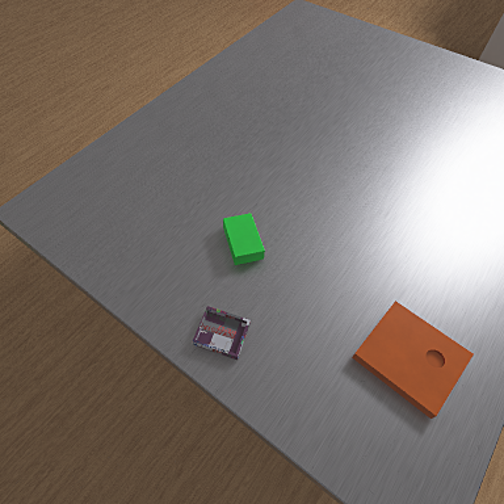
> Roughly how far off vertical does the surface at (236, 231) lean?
90 degrees
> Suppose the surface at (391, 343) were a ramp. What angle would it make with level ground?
0 degrees
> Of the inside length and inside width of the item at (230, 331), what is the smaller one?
62 mm
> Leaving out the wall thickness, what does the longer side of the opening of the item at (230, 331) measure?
72 mm
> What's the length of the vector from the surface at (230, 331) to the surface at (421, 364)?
318 mm
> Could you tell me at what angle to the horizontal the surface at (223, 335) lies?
0 degrees
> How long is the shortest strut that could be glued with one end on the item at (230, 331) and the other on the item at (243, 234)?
106 mm
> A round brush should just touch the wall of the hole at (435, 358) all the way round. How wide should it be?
30 mm
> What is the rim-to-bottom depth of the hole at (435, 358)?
6 mm
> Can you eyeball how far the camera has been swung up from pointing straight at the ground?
34 degrees
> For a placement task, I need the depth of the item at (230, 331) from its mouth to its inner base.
11 mm
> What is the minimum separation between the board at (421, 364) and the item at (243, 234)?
236 mm
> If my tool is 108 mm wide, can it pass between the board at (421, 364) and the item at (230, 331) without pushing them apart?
yes
